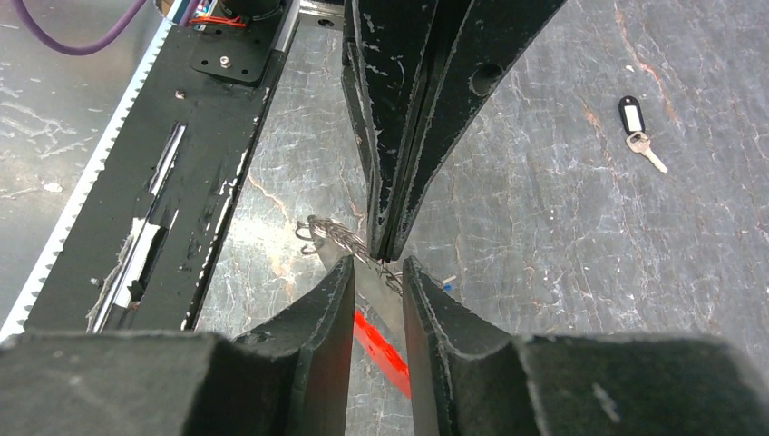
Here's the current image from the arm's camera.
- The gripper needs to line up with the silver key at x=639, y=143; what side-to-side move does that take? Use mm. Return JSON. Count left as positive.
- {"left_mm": -278}
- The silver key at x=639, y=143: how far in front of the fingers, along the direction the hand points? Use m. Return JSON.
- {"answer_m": 0.246}
